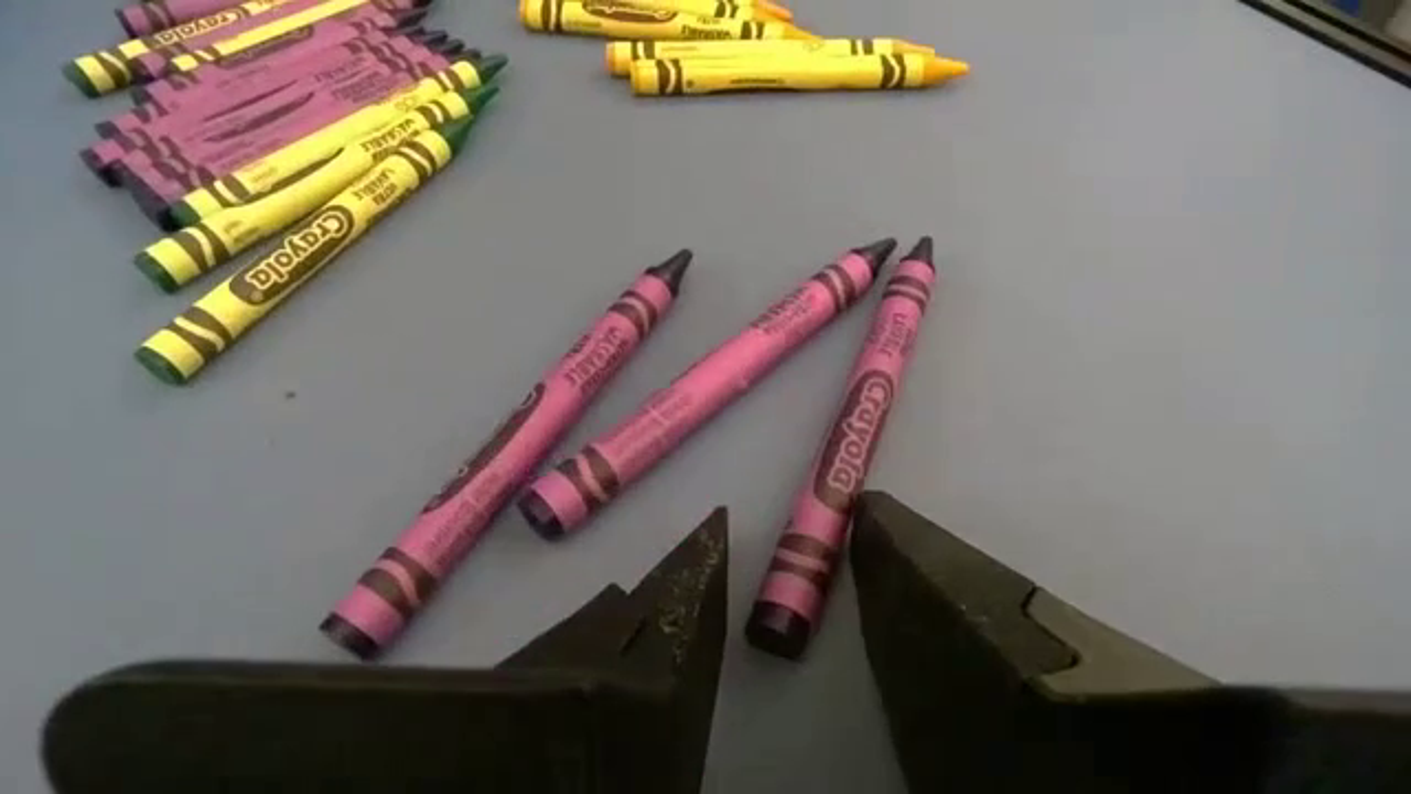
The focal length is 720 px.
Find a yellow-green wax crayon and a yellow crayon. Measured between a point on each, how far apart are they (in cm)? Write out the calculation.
Yellow-green wax crayon: at (184, 254), depth: about 14.0 cm
Yellow crayon: at (810, 73), depth: about 19.3 cm
Gap in the image plane: about 14.4 cm
Depth gap = 19.3 - 14.0 = 5.3 cm
Total distance = sqrt(gap in the image plane^2 + depth gap^2) = sqrt(14.4^2 + 5.3^2) = 15.3 cm
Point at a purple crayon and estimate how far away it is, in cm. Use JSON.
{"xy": [589, 477], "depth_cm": 11.0}
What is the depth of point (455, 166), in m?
0.170
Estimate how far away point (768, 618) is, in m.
0.097
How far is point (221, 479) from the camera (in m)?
0.117
